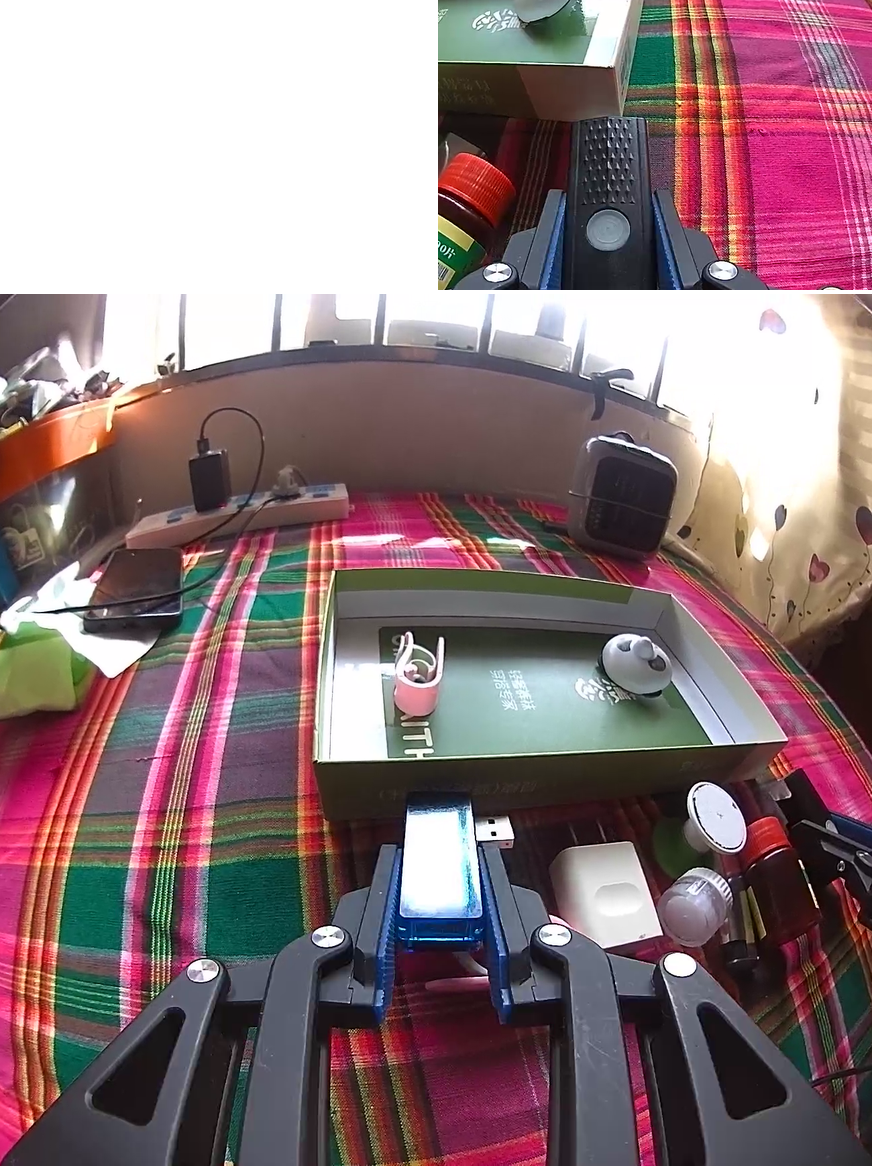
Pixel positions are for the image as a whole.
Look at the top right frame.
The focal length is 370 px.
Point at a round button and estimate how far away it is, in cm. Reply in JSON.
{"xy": [608, 230], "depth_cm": 10.8}
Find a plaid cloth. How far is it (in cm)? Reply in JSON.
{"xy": [817, 97], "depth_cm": 15.6}
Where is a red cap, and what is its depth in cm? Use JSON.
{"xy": [477, 185], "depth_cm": 11.8}
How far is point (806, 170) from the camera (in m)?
0.133
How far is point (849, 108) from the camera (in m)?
0.149
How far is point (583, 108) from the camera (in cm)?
15.3
